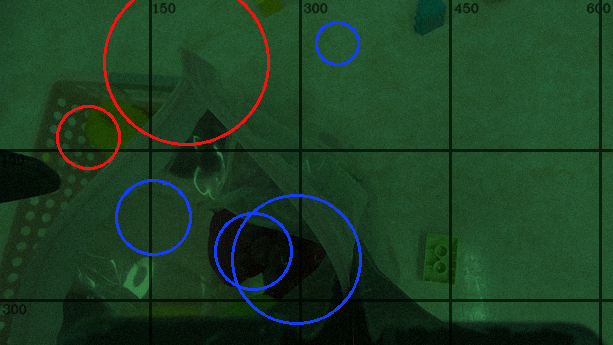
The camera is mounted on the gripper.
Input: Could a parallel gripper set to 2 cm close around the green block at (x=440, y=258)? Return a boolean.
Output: False
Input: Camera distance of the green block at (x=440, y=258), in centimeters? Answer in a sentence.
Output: It's about 35.9 cm away.
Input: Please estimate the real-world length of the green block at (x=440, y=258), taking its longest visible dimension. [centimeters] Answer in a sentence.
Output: I'd guess 4.8 cm.
